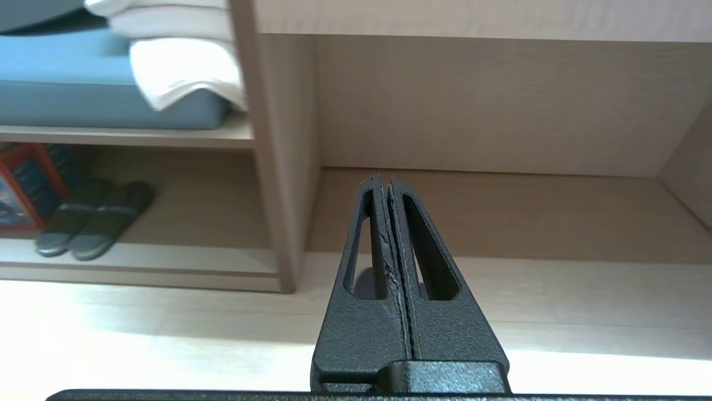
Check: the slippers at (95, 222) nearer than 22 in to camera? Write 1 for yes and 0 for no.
0
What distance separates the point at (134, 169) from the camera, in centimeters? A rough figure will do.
Approximately 111 cm
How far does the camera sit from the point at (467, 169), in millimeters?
Approximately 1228 mm
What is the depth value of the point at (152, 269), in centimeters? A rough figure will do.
Approximately 84 cm
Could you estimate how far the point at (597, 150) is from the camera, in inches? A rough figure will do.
Approximately 45 in
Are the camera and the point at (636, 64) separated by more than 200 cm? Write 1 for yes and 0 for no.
0
